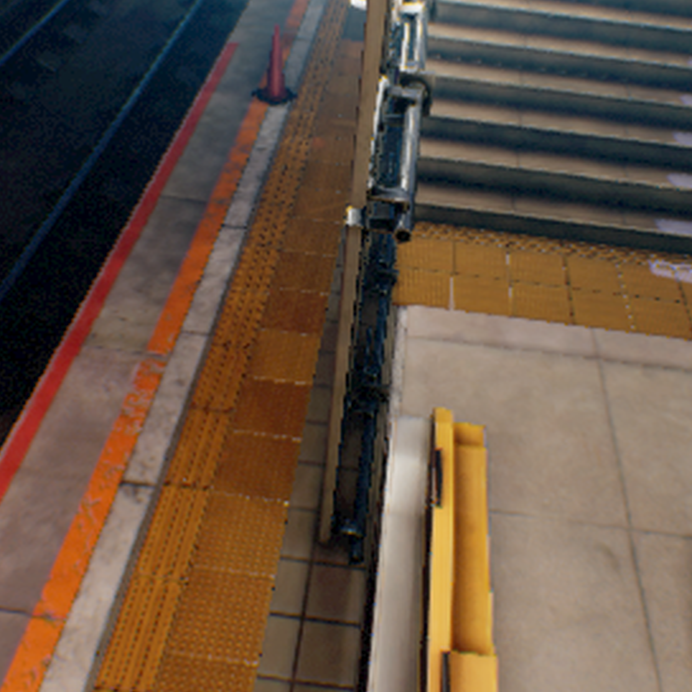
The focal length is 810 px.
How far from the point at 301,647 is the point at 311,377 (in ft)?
6.44

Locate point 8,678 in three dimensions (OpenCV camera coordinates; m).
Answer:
(-1.73, 1.66, 4.54)

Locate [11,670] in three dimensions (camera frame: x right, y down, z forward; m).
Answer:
(-1.73, 1.64, 4.56)

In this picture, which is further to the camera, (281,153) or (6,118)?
(6,118)

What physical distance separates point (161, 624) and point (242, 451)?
1219 mm

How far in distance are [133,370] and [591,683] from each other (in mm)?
3591

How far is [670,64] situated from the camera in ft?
24.8

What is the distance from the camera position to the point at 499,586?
5.03 m

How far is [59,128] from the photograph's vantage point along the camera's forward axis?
1052 centimetres

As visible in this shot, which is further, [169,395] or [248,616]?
[169,395]

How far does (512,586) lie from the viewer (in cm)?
503

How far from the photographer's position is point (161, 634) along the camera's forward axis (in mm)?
4722

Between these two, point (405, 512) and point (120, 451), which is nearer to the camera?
point (405, 512)

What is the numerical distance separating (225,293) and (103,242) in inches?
112

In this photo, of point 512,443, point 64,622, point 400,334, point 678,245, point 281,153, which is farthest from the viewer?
point 281,153

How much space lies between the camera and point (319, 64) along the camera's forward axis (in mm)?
9711

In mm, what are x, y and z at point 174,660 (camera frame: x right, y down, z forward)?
(-905, 1621, 4636)

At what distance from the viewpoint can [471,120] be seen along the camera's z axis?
7473mm

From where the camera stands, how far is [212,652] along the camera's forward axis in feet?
15.3

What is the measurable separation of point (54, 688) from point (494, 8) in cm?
669

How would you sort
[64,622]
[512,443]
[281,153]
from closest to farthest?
[64,622]
[512,443]
[281,153]

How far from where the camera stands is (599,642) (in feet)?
15.9

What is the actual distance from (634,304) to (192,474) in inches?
155
